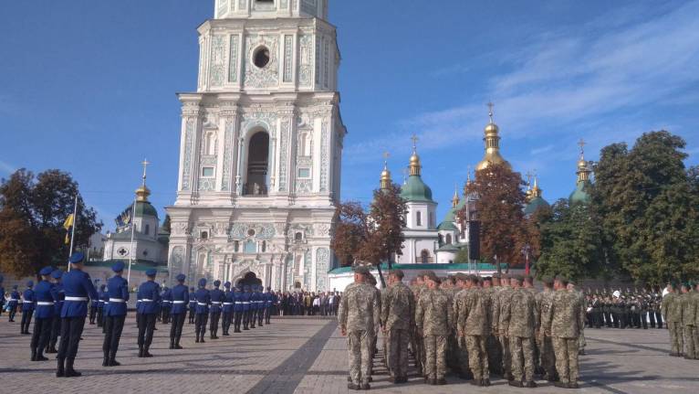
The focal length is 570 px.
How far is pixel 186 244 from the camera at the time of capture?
38.6 metres

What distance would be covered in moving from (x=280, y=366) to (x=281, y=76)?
105 feet

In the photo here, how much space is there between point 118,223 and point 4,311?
3727 cm

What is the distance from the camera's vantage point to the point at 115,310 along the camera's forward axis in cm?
1111

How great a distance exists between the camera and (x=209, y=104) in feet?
134

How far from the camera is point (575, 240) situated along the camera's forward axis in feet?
113

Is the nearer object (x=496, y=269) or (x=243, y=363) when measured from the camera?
(x=243, y=363)

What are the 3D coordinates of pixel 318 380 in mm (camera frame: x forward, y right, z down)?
(9492, -528, 3077)

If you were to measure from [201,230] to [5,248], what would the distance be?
41.5 feet

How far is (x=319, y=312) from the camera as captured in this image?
34719 mm

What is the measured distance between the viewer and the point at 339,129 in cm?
4531

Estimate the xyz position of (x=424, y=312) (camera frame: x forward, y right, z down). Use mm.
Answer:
(10109, 1345, 2055)

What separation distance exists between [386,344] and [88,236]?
38.7 metres

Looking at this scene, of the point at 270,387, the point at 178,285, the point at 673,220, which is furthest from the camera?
the point at 673,220

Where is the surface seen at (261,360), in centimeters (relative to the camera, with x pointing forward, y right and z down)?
(1189, -185, 343)

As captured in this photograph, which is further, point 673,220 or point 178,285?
point 673,220

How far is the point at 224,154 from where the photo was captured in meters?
40.0

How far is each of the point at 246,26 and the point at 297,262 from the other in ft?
58.1

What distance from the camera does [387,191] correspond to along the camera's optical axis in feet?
122

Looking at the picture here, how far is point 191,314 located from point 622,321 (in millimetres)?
19674

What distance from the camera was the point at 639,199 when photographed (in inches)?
1342

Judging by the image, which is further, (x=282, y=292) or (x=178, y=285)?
(x=282, y=292)

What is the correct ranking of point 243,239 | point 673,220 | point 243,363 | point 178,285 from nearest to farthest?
point 243,363 → point 178,285 → point 673,220 → point 243,239
